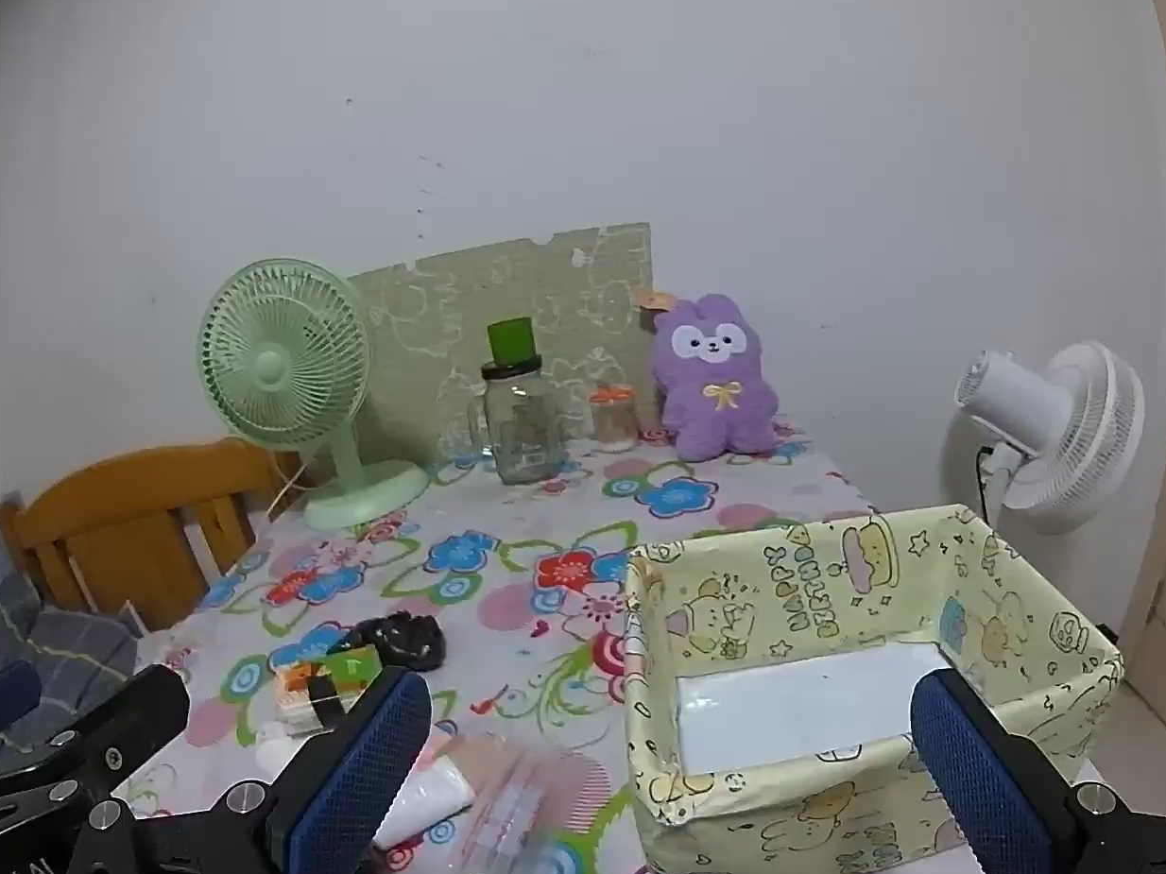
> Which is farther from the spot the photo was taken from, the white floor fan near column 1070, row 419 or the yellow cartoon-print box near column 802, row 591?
The white floor fan.
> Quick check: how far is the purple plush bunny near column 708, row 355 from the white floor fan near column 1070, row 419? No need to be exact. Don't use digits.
Nineteen inches.
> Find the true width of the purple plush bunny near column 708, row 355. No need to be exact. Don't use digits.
Five inches.
